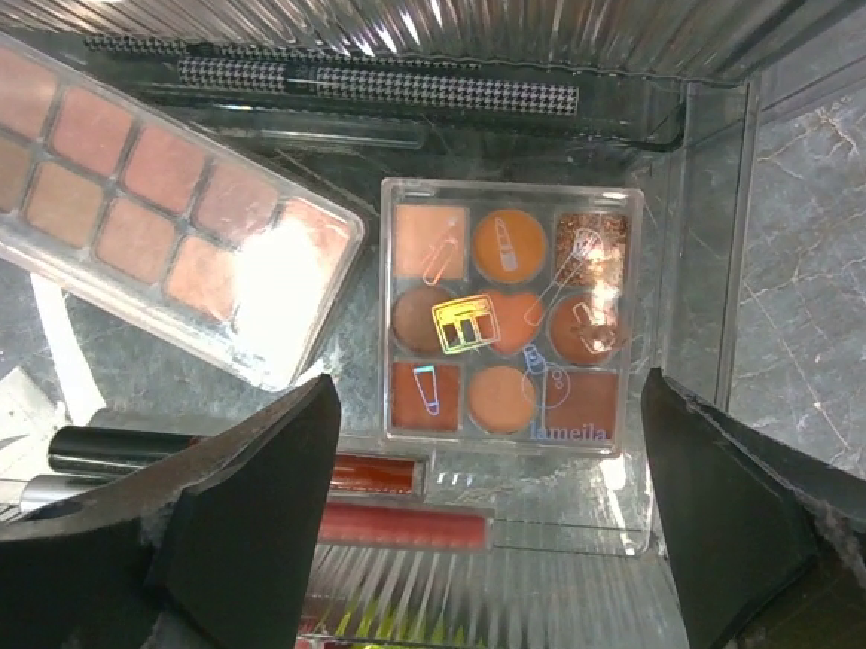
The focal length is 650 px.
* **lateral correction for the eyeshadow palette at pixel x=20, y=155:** Left.
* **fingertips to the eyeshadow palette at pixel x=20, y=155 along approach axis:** 5.7 cm.
